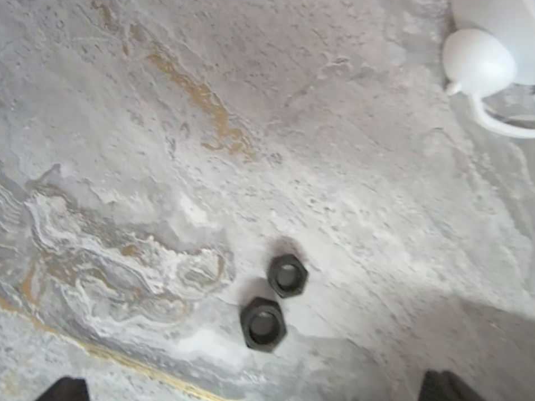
[request] 4.3 cm: is the nut at pixel (262, 316) wider than that? Write 1 for yes and 0 for no.
[reply] 0
[request] So how far away from us is the nut at pixel (262, 316) in this picture?
[reply] 18.2 cm
